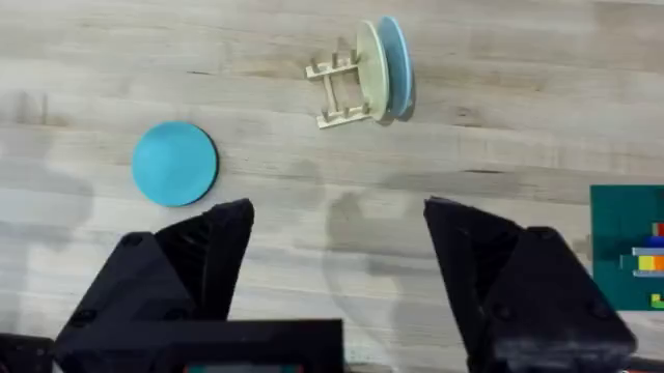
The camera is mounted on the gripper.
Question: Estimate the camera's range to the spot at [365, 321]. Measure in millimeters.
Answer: 497 mm.

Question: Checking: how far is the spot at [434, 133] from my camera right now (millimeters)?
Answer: The depth is 504 mm.

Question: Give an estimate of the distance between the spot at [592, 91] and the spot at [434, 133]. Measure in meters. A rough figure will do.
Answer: Looks like 0.21 m.

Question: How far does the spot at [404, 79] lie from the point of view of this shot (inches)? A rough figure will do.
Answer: Depth: 16 in.

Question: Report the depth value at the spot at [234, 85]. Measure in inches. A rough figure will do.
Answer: Estimated at 20 in.

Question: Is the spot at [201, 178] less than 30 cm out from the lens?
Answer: no

